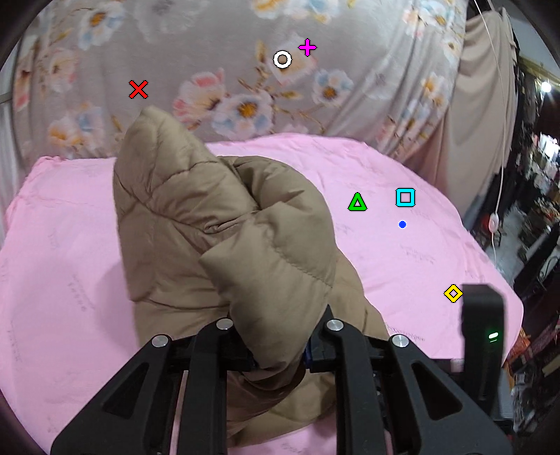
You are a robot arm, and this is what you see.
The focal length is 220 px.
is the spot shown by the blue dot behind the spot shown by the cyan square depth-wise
nope
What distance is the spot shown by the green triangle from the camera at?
roughly 56.5 cm
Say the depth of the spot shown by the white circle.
roughly 54.6 cm
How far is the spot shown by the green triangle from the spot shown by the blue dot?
roughly 14.4 cm
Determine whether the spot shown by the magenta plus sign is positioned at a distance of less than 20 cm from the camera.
nope
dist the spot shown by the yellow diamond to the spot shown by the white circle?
roughly 80.7 cm
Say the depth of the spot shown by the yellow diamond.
roughly 34.5 cm
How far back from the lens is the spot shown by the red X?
roughly 45.6 cm
